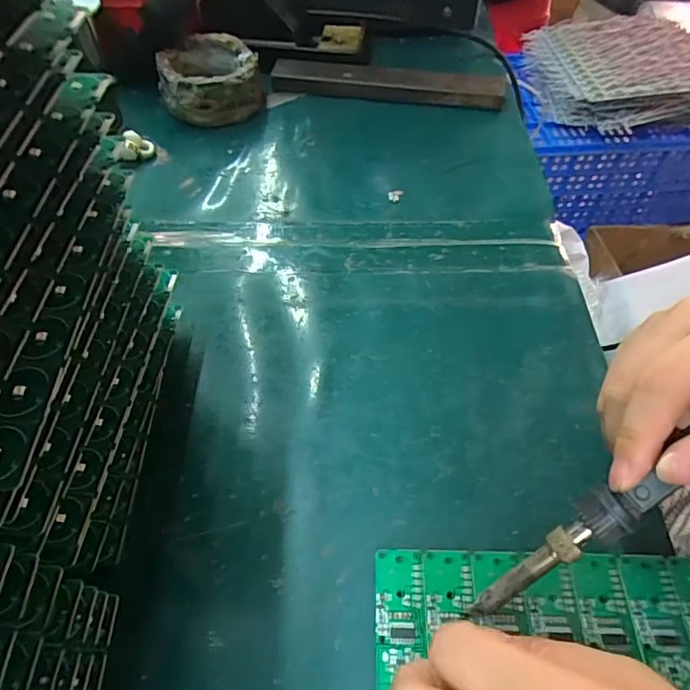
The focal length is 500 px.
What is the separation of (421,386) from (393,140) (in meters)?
0.24

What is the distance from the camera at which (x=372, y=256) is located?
0.35 m

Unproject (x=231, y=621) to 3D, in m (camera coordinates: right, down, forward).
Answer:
(-0.050, 0.122, 0.223)

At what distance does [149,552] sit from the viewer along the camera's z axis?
238 mm

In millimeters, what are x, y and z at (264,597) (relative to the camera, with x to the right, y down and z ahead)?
(-37, 115, 228)

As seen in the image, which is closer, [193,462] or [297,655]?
[297,655]

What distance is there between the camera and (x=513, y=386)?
291 millimetres

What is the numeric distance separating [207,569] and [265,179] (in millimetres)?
283

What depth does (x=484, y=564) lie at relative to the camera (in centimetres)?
22.4

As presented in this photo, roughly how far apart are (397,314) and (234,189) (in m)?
0.17

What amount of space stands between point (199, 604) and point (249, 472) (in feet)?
0.21

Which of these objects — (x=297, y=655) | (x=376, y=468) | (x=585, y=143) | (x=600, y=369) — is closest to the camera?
(x=297, y=655)

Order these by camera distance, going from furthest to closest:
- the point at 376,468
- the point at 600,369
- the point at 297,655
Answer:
the point at 600,369 > the point at 376,468 > the point at 297,655

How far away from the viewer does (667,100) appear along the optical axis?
3.004ft

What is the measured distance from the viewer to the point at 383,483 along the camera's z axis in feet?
0.85

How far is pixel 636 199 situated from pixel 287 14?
35.23 inches

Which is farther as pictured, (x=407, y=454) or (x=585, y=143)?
(x=585, y=143)

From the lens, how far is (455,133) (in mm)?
426

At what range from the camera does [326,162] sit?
404 millimetres

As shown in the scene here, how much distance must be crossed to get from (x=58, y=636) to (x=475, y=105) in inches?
18.31

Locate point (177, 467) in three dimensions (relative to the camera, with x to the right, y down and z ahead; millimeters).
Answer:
(-88, 64, 263)

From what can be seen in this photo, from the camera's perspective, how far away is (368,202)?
0.38m

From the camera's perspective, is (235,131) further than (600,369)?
Yes
